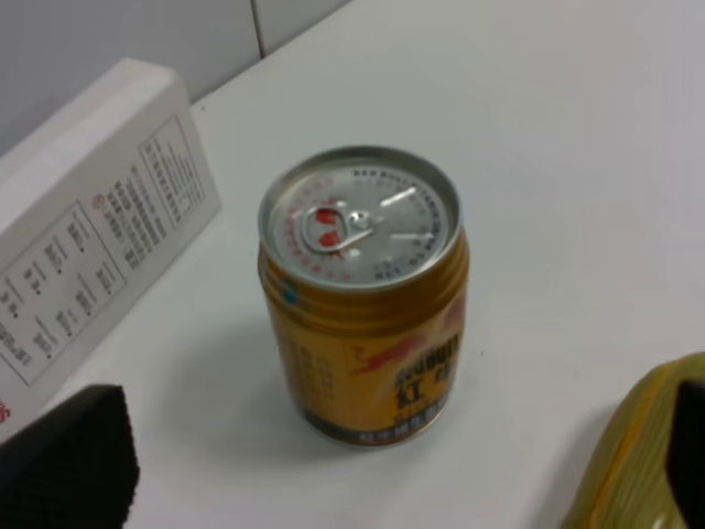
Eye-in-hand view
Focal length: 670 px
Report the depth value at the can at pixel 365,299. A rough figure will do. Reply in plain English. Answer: 23 cm from the camera.
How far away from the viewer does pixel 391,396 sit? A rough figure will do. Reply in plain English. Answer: About 27 cm from the camera.
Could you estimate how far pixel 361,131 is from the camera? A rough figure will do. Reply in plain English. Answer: Estimated at 46 cm.
